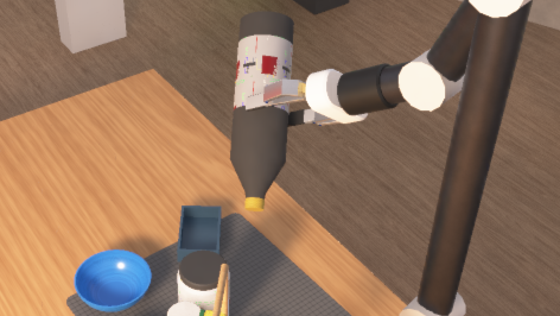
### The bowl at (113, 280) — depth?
Roughly 1.38 m from the viewpoint.

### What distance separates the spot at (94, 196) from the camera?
I'd say 1.56 m.

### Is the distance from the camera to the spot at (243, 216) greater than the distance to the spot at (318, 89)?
yes

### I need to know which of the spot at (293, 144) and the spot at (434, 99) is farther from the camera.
The spot at (293, 144) is deeper.

